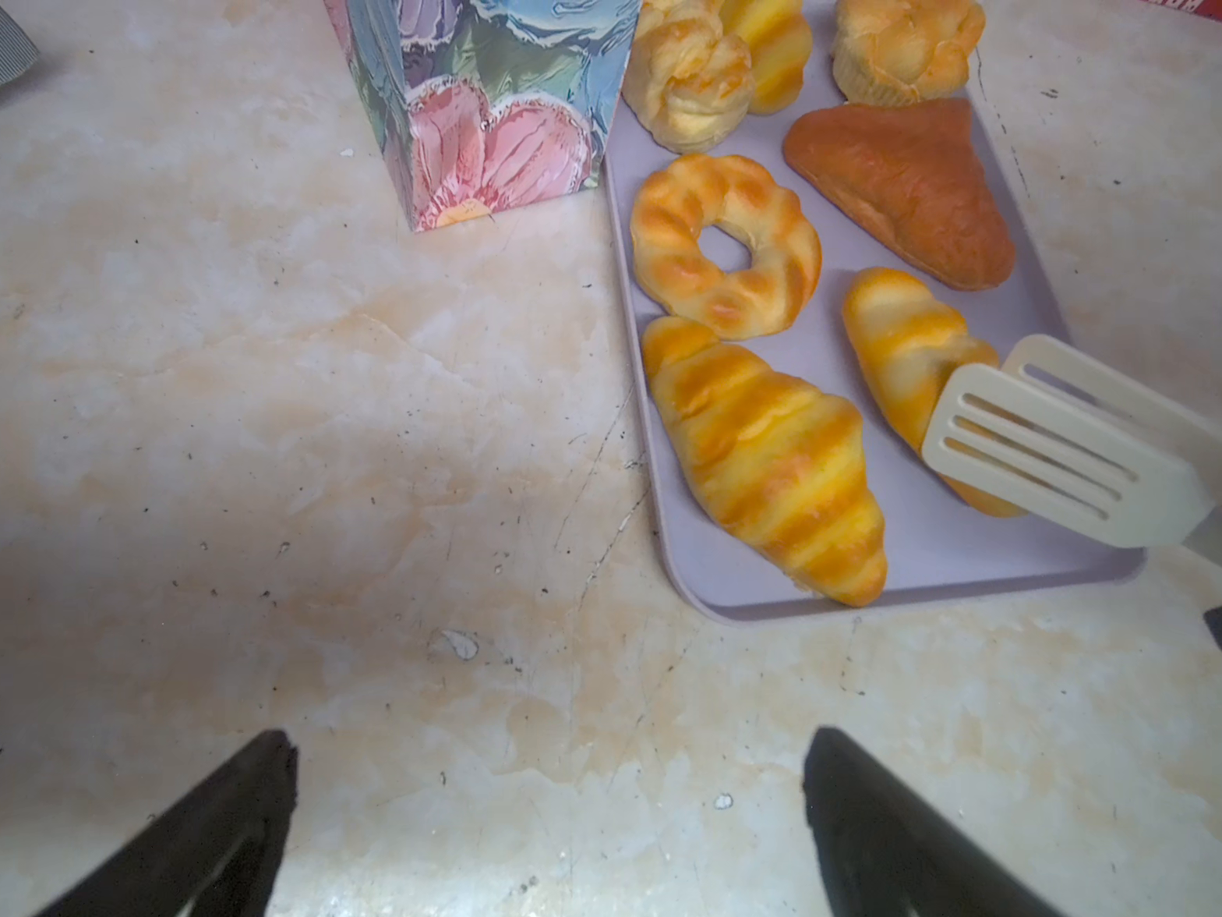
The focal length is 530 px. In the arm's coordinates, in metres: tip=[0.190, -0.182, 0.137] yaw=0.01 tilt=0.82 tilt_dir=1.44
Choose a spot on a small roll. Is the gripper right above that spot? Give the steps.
Small roll: pixel (898, 348)
Where the gripper would land: (495, 709)
Offset right in the picture ≈ 0.187 m
Offset up in the picture ≈ 0.151 m
Picture right, in the arm's axes = (cos(yaw), sin(yaw)) = (cos(0.01), sin(0.01)) = (1.000, 0.010)
Picture up, in the arm's axes = (-sin(yaw), cos(yaw)) = (-0.010, 1.000)
Move = offset right · picture right + offset up · picture up = 0.187 · (1.000, 0.010) + 0.151 · (-0.010, 1.000) = (0.185, 0.153) m
Goal = tip + move = (0.190, -0.182) + (0.185, 0.153) = (0.375, -0.029) m
Distance to move = √(0.185² + 0.153²) = 0.240 m
Lined up (within 0.02 m)? 0.240 ≥ 0.02, so no
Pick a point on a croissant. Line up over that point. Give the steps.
Croissant: pixel (760, 462)
Where the gripper would land: (495, 709)
Offset right in the picture ≈ 0.104 m
Offset up in the picture ≈ 0.090 m
Picture right, in the arm's axes = (cos(yaw), sin(yaw)) = (cos(0.01), sin(0.01)) = (1.000, 0.010)
Picture up, in the arm's axes = (-sin(yaw), cos(yaw)) = (-0.010, 1.000)
Move = offset right · picture right + offset up · picture up = 0.104 · (1.000, 0.010) + 0.090 · (-0.010, 1.000) = (0.103, 0.091) m
Goal = tip + move = (0.190, -0.182) + (0.103, 0.091) = (0.293, -0.091) m
Distance to move = √(0.103² + 0.091²) = 0.137 m
Lined up already (within 0.02 m)? 0.137 ≥ 0.02, so no
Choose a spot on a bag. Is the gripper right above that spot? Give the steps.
Bag: pixel (500, 106)
Where the gripper would land: (495, 709)
Offset right in the picture ≈ -0.010 m
Offset up in the picture ≈ 0.238 m
Picture right, in the arm's axes = (cos(yaw), sin(yaw)) = (cos(0.01), sin(0.01)) = (1.000, 0.010)
Picture up, in the arm's axes = (-sin(yaw), cos(yaw)) = (-0.010, 1.000)
Move = offset right · picture right + offset up · picture up = -0.010 · (1.000, 0.010) + 0.238 · (-0.010, 1.000) = (-0.012, 0.238) m
Goal = tip + move = (0.190, -0.182) + (-0.012, 0.238) = (0.178, 0.056) m
Distance to move = √((-0.012)² + 0.238²) = 0.238 m
Lined up (within 0.02 m)? 0.238 ≥ 0.02, so no
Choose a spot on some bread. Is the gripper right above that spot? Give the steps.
Bread: pixel (664, 267)
Where the gripper would land: (495, 709)
Offset right in the picture ≈ 0.077 m
Offset up in the picture ≈ 0.191 m
Picture right, in the arm's axes = (cos(yaw), sin(yaw)) = (cos(0.01), sin(0.01)) = (1.000, 0.010)
Picture up, in the arm's axes = (-sin(yaw), cos(yaw)) = (-0.010, 1.000)
Move = offset right · picture right + offset up · picture up = 0.077 · (1.000, 0.010) + 0.191 · (-0.010, 1.000) = (0.075, 0.192) m
Goal = tip + move = (0.190, -0.182) + (0.075, 0.192) = (0.265, 0.010) m
Distance to move = √(0.075² + 0.192²) = 0.206 m
Lined up (within 0.02 m)? 0.206 ≥ 0.02, so no
